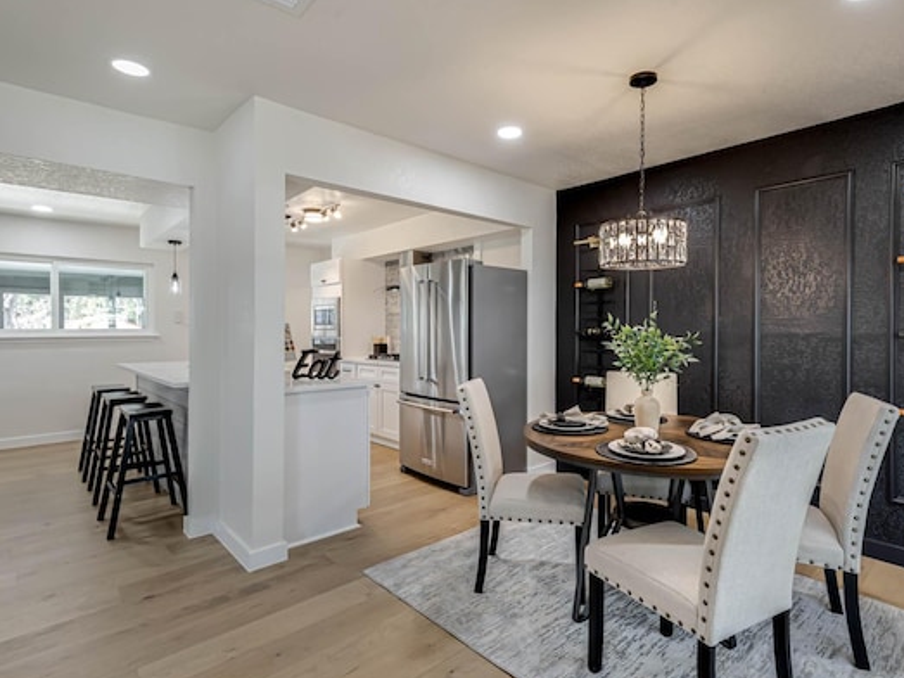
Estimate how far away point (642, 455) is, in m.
2.037
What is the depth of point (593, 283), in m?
4.139
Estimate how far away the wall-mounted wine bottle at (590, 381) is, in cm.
421.9
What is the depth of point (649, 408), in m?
2.359
